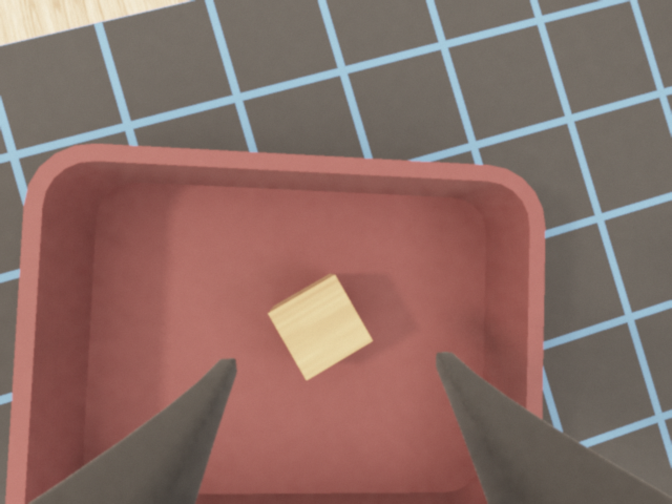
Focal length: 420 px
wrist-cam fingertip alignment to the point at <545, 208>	0.113 m to the right; 0.014 m up
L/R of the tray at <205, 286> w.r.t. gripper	Left
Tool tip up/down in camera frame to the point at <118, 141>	Up
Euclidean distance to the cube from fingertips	0.073 m
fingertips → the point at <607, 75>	0.229 m
